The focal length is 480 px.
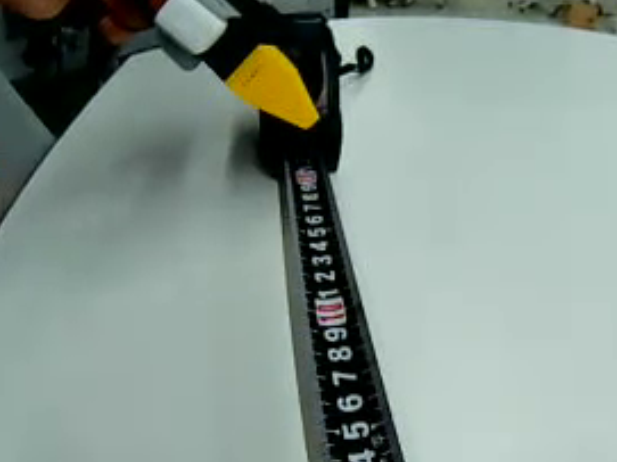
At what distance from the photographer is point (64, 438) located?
6.10 inches

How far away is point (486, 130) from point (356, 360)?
0.219m

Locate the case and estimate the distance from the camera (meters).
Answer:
(301,149), 0.265 meters

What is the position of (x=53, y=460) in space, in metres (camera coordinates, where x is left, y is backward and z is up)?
(0.099, -0.147, -0.078)

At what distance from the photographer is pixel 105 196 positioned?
11.43 inches

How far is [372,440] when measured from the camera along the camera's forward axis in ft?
0.435

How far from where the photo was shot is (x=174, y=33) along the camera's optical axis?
22.6 centimetres

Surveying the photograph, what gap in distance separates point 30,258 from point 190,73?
28.8 centimetres

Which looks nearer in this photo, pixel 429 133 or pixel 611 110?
pixel 429 133

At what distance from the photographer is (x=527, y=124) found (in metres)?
0.323

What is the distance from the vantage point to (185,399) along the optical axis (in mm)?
165

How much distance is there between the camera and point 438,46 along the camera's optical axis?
488 millimetres

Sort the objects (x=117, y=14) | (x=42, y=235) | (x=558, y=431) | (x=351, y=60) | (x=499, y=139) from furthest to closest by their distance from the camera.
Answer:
(x=351, y=60), (x=499, y=139), (x=42, y=235), (x=117, y=14), (x=558, y=431)

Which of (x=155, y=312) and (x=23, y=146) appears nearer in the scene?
(x=155, y=312)

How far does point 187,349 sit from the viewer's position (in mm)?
183

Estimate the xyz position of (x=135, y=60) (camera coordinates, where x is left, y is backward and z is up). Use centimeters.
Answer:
(22.9, -57.6, 22.7)

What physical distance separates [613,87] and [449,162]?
272 millimetres

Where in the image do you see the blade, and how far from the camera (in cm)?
(338, 358), 16.0 cm

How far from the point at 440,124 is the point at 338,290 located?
0.609 ft
